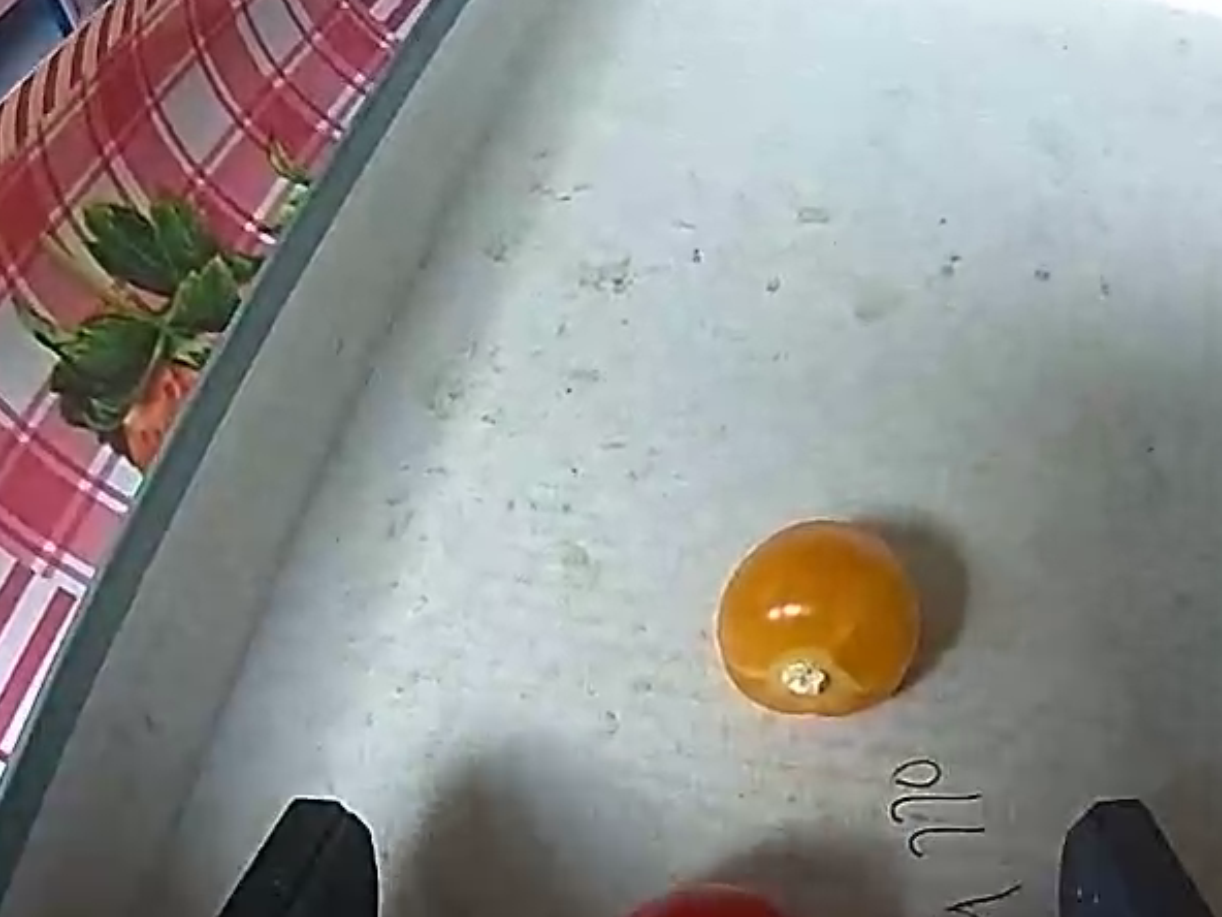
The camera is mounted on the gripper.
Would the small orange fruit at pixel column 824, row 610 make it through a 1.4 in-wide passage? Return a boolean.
True
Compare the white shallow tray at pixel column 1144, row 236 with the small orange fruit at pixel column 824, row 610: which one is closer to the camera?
The small orange fruit.
